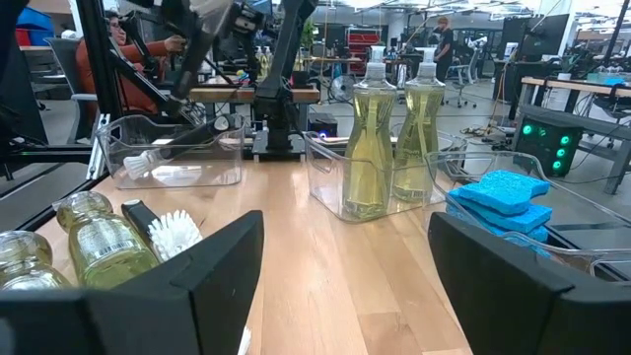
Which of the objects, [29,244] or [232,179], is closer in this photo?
[29,244]

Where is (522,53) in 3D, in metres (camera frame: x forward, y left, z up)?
(3.327, -2.167, 1.313)

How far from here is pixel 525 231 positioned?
1.183 ft

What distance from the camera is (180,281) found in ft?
0.200

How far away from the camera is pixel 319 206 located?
55.7 centimetres

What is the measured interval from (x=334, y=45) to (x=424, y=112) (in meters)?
3.772

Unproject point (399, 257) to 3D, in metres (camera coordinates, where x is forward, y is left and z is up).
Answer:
(0.426, -0.112, -0.106)

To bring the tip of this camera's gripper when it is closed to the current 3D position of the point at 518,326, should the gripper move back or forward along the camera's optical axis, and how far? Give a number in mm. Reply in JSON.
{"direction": "back", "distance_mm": 43}

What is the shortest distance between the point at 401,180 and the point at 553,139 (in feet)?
9.755

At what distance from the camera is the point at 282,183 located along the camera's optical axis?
64.5 centimetres

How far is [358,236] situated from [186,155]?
352 mm

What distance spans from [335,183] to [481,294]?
43.5cm

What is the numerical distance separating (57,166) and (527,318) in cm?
95.7

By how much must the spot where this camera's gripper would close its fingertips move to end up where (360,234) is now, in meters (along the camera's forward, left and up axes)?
(0.369, -0.056, -0.065)

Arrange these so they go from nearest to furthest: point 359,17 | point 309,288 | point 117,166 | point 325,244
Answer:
point 309,288
point 325,244
point 117,166
point 359,17

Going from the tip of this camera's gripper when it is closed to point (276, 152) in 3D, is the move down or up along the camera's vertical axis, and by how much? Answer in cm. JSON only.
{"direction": "up", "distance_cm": 8.1}

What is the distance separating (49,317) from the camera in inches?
1.31

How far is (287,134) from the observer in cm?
76.6

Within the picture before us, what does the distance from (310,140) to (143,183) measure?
1.085 ft

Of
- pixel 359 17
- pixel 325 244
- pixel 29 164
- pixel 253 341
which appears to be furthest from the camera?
pixel 359 17

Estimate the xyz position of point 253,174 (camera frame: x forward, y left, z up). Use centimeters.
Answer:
(68.7, 13.3, 1.0)

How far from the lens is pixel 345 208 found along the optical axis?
1.675 ft

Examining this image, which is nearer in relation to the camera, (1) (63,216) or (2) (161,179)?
(1) (63,216)

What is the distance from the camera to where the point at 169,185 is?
61.3cm

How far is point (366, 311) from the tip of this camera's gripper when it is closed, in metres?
0.262

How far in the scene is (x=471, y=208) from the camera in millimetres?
401
